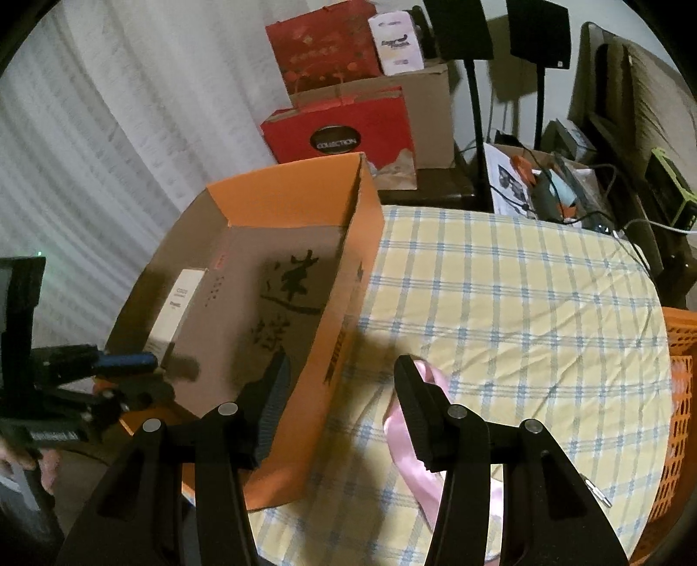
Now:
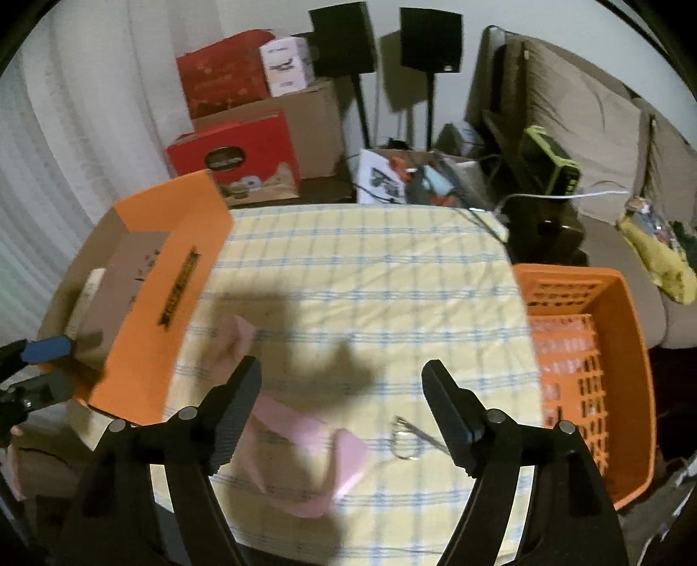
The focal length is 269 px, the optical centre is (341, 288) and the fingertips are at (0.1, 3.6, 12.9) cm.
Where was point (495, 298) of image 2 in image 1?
[654, 348]
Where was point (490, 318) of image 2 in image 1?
[650, 369]
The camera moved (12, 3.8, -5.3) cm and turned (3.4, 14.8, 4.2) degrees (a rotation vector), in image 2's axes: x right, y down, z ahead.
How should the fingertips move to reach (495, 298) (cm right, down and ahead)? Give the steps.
Same point in image 1: (654, 348)
Lens distortion: too large to triangulate
Depth by eye ≈ 24.0 cm
Right of the camera ≈ 15.6 cm
Down from the camera ≈ 1.0 cm
Offset = (right, down, depth) − fingertips = (15.6, 1.0, 24.0) − (0.1, 3.6, 12.9) = (15.5, -2.6, 11.1) cm
Would the fingertips close on that exact spot? no
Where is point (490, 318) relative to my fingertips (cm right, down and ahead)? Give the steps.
Same point in image 1: (650, 369)
Lens distortion: too large to triangulate
Depth by eye ≈ 22.9 cm
Right of the camera ≈ 14.3 cm
Down from the camera ≈ 2.8 cm
Offset = (right, down, depth) − fingertips = (14.3, 2.8, 22.9) − (0.1, 3.6, 12.9) = (14.2, -0.8, 10.0) cm
Would the fingertips close on that exact spot? no
